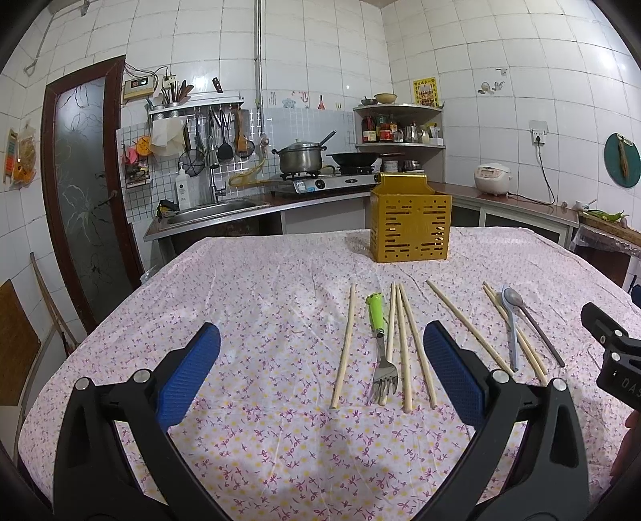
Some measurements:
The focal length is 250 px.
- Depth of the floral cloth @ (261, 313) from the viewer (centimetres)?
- About 32.9 cm.
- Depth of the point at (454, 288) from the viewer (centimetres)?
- About 35.7 cm.
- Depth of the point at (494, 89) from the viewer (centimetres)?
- About 116.6 cm.
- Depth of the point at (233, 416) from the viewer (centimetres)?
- About 17.3 cm.
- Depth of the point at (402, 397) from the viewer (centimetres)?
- About 18.8 cm.
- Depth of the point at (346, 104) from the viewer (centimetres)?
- About 176.9 cm.
